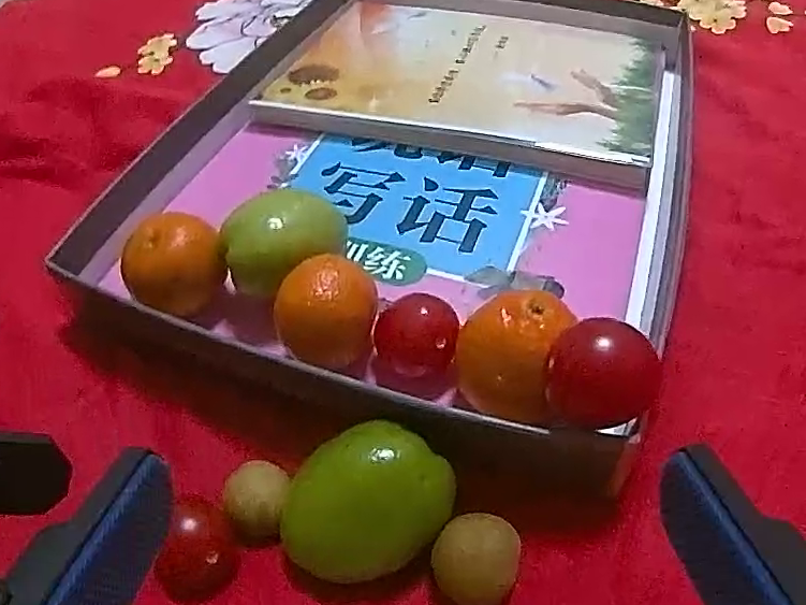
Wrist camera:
Query: To have a horizontal scan of the image reach the green apple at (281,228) only after the red tomato at (603,369), should it begin at the left or right edge?
Result: right
Query: If I tell a helper to swap the green apple with the red tomato at (603,369), in which direction would they carry the green apple across the image, left or right?
Result: right
Query: Suppose you tipped the photo onto its side so its top edge faced right. Which of the red tomato at (603,369) or the green apple would sit nearer the right edge?
Result: the green apple
